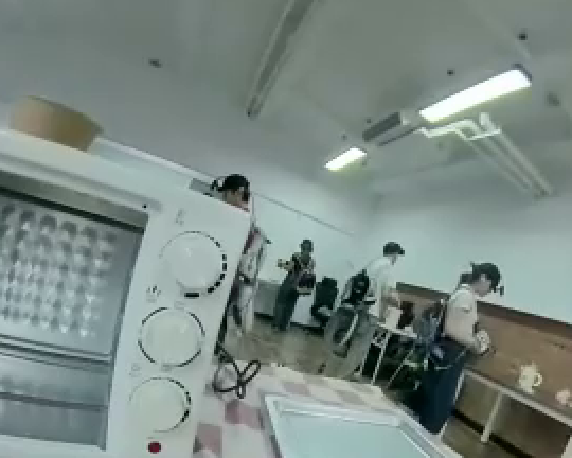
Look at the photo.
In camera coordinates, the spot at (x=515, y=336) has a depth of 8.3ft.
Comparing the spot at (x=526, y=452) with the spot at (x=371, y=213), the nearer to the camera is the spot at (x=526, y=452).
The spot at (x=350, y=437) lies at roughly 1.6ft from the camera.
The distance from the spot at (x=515, y=336) to the spot at (x=526, y=452) is 4.0ft.
Relative to the spot at (x=549, y=263), the spot at (x=337, y=227) is further back by 11.8ft.
The depth of the spot at (x=473, y=49) is 8.6ft.
The real-world distance between the spot at (x=371, y=213) and the spot at (x=549, y=263) is approximately 12.6ft.
